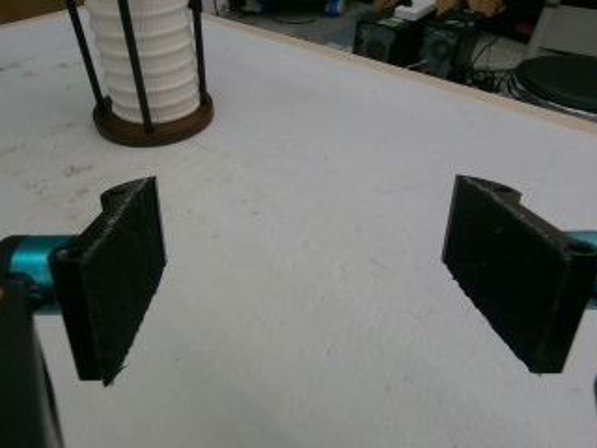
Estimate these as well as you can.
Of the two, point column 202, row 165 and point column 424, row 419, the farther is point column 202, row 165.
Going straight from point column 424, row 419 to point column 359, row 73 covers 0.38 meters.
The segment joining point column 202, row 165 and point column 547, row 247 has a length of 0.27 meters.
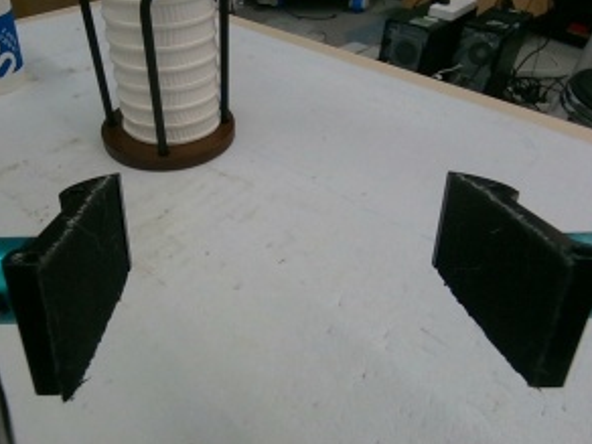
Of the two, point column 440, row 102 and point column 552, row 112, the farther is point column 552, row 112.
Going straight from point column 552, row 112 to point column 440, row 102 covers 1.46 meters.
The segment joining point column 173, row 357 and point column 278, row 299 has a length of 0.06 meters.
